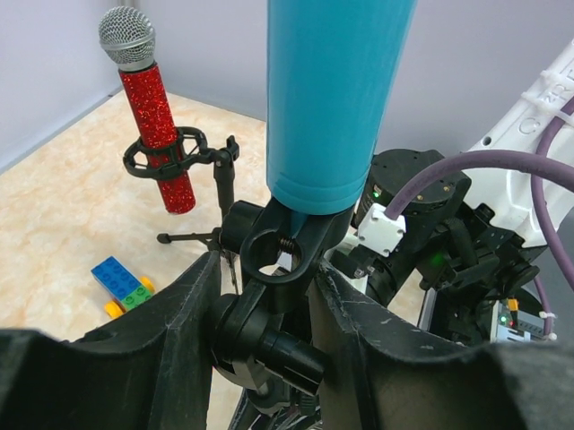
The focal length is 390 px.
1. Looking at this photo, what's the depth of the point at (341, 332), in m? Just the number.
0.081
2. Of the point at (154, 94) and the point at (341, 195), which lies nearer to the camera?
point at (341, 195)
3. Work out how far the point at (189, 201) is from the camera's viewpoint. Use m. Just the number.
0.477
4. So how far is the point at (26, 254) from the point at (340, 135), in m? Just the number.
0.584
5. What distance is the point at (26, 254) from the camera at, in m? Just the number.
0.530
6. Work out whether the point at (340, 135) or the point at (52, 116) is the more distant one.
point at (52, 116)
